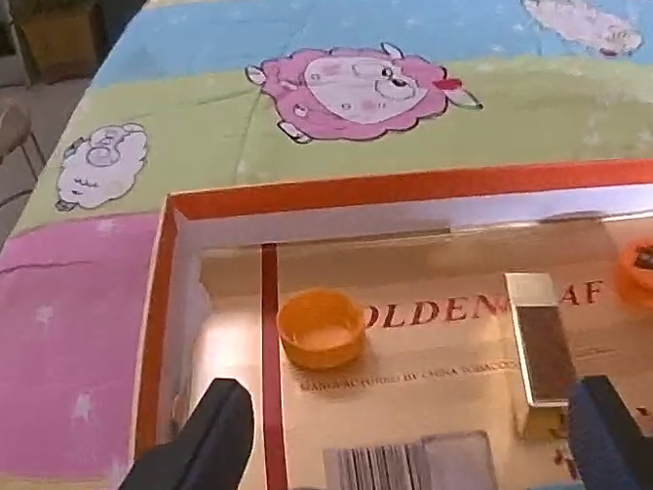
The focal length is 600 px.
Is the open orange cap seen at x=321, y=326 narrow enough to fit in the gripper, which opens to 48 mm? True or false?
true
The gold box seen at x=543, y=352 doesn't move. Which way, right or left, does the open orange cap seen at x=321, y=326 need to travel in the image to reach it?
right
